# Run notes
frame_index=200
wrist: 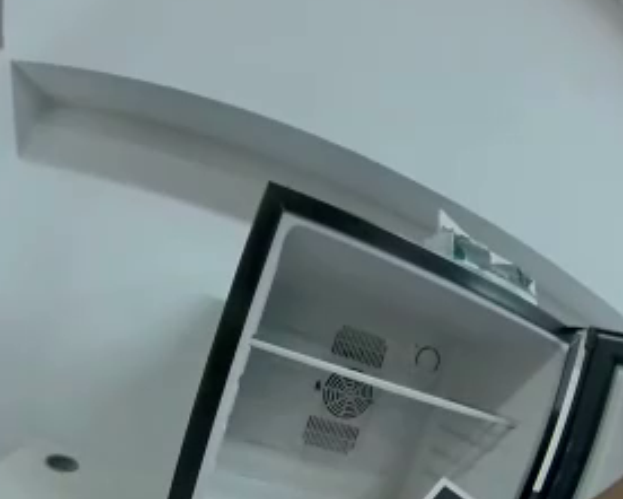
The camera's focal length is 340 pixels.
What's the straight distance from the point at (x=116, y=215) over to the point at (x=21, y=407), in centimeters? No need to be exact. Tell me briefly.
approx 46 cm
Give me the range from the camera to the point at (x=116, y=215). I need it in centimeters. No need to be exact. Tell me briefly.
The depth is 67 cm.
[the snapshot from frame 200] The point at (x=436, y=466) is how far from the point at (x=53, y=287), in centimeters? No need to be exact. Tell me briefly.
Roughly 81 cm in a straight line.
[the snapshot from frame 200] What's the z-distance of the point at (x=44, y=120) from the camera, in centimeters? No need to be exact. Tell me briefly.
About 69 cm from the camera.
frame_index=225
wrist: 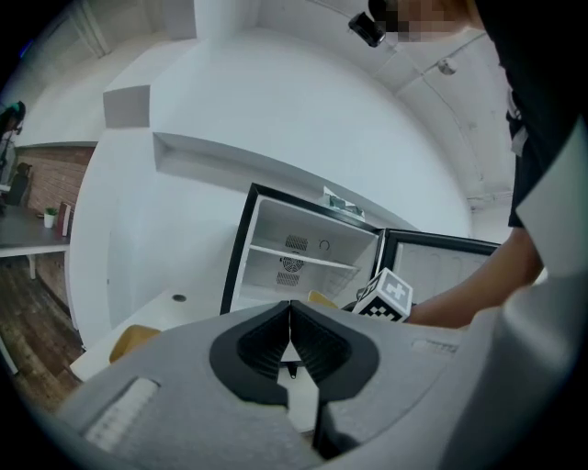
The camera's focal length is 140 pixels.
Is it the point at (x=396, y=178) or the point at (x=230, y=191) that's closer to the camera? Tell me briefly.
I'd say the point at (x=230, y=191).
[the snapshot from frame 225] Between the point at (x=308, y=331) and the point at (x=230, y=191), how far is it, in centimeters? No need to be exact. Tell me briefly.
They're about 72 cm apart.
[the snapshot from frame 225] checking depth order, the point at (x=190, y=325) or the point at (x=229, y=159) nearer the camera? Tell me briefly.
It looks like the point at (x=190, y=325) is nearer.
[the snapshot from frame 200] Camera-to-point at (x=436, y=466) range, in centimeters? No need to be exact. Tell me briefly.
Estimated at 45 cm.
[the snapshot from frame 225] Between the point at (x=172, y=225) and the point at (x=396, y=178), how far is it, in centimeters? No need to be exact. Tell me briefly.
Estimated: 142 cm.
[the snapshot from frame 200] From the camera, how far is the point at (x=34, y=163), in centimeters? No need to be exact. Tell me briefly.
It's about 66 cm away.
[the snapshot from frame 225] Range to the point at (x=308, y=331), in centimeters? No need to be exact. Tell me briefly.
Depth: 8 cm.
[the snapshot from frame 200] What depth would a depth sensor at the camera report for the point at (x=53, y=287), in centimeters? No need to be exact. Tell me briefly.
It's 61 cm away.
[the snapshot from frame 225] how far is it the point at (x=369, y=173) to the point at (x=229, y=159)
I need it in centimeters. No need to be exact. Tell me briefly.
I get 80 cm.
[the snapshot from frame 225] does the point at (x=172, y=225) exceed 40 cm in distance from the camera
yep
